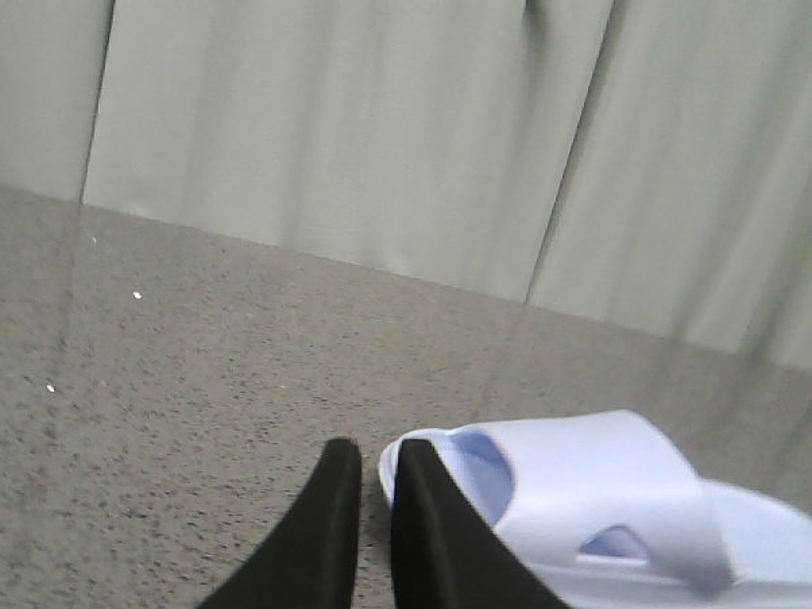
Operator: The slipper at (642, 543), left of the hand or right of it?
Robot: right
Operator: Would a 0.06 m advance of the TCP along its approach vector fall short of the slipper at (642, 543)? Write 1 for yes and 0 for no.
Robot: 1
